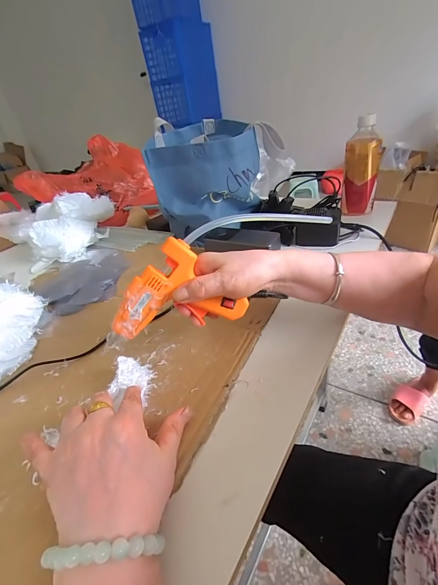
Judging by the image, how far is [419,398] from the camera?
1032 millimetres

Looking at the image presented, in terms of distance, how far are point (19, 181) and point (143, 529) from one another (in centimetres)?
89.8

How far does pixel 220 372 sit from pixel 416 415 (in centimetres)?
106.4

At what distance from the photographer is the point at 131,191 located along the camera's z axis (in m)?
0.92

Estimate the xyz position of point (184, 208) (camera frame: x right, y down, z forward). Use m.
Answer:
(-0.068, -0.164, 0.560)

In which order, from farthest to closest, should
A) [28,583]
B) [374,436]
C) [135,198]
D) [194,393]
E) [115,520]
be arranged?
[374,436]
[135,198]
[194,393]
[28,583]
[115,520]

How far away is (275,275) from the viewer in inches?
11.81

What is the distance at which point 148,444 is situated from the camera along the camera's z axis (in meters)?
0.23

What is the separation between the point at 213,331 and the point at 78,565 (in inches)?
9.94

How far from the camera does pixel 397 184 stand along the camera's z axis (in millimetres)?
2006

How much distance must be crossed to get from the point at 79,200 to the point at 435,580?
84.5cm

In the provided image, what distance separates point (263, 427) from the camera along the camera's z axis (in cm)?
27.6

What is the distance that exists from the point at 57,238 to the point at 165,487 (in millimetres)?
602

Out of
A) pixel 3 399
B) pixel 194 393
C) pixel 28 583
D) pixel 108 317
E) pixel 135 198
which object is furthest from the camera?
pixel 135 198

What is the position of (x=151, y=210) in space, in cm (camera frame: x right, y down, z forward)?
(-20.1, -24.2, 84.4)

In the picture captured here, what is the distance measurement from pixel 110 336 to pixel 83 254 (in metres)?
0.42

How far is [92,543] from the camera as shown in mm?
171

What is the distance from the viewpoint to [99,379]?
340mm

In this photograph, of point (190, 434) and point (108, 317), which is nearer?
point (190, 434)

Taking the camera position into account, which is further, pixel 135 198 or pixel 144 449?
pixel 135 198

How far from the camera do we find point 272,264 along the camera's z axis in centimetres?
29.8

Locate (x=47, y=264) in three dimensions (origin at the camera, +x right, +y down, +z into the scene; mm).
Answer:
(-400, -64, 663)

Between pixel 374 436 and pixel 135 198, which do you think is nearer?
pixel 135 198
